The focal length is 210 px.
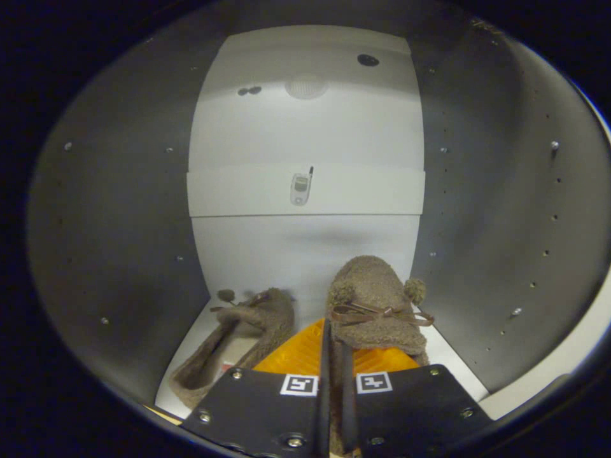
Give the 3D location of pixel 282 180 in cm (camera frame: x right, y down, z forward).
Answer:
(-3.0, -6.9, 25.6)

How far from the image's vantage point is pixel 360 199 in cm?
25.8

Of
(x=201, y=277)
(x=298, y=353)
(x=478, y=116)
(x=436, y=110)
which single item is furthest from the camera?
(x=201, y=277)

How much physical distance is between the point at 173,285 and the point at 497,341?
357 mm

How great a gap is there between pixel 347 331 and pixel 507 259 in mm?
146

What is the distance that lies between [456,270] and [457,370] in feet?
0.45

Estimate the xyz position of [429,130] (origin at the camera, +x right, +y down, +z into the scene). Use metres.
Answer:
(0.166, -0.164, 0.224)

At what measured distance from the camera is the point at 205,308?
28.3 centimetres

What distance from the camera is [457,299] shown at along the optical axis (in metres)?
0.17

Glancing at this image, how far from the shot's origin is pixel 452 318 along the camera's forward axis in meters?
0.17

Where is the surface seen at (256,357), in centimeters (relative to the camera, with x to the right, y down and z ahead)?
(-4.5, 11.6, 13.5)

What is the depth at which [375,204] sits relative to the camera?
25.9cm

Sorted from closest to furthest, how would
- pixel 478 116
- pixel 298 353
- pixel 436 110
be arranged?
pixel 298 353
pixel 478 116
pixel 436 110

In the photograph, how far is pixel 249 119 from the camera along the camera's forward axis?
0.24 metres

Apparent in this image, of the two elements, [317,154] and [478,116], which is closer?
[478,116]

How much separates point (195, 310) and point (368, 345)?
0.869ft

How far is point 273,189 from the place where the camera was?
10.18 inches

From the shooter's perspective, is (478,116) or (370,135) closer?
(478,116)

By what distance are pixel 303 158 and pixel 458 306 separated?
27.6 cm

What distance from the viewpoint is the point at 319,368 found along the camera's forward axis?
0.07 m

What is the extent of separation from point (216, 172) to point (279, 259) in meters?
0.16

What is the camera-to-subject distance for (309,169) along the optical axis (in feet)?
0.83

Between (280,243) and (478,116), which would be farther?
(280,243)
